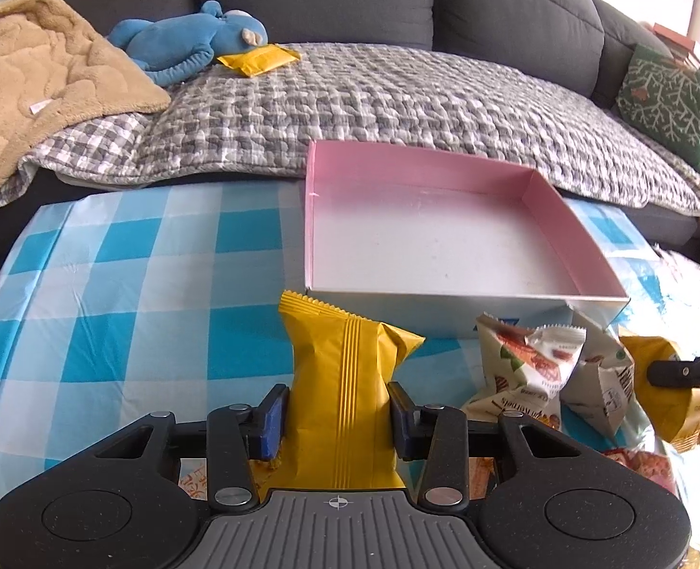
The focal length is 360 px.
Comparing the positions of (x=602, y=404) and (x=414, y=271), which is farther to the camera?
(x=414, y=271)

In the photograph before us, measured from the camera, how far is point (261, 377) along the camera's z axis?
0.207 m

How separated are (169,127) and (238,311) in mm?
267

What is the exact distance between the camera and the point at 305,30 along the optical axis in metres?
0.640

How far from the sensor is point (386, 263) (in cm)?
27.7

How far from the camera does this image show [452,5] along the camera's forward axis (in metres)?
0.677

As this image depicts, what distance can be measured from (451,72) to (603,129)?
0.301 m

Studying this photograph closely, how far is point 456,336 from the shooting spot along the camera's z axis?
0.235 metres

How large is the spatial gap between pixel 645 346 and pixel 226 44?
68.8 centimetres

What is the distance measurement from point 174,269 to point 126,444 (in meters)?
0.207

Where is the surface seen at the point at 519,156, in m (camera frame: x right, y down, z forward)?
(0.207, -0.159, 0.386)

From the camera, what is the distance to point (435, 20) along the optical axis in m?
0.721

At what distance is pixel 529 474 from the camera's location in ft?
0.199

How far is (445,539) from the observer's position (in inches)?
1.85

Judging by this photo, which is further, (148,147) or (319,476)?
(148,147)

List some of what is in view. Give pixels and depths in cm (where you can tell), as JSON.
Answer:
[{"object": "grey sofa", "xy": [507, 15]}, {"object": "counter", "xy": [113, 280], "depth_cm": 24.0}, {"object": "blue plush toy", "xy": [185, 44], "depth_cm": 46.1}, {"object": "checked quilt", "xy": [363, 101], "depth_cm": 37.9}, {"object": "plain-backed yellow foil snack packet", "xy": [341, 381], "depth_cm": 12.4}, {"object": "beige blanket", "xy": [17, 83]}]

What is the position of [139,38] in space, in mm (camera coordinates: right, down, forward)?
(-361, -439, 440)

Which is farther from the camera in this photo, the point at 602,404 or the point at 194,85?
the point at 194,85
